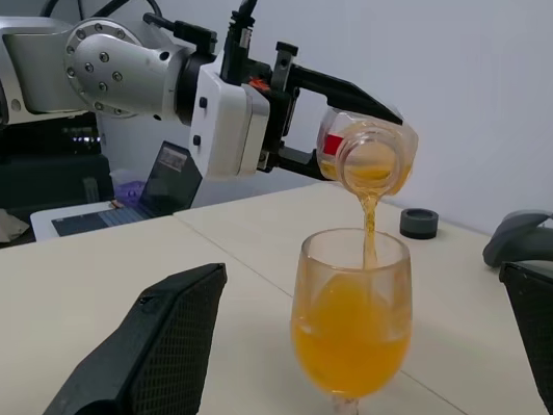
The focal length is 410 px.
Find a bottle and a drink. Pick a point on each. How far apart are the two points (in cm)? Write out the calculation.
Bottle: at (365, 153), depth ≈ 23.4 cm
Drink: at (351, 338), depth ≈ 22.1 cm
Difference in the image plane ≈ 10.3 cm
Depth difference = 23.4 - 22.1 = 1.3 cm
Straight-line distance = √(difference in the image plane² + depth difference²) = √(10.3² + 1.3²) = 10.4 cm
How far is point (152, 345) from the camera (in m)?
0.06
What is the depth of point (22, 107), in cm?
25.3
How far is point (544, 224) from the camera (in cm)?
58.4
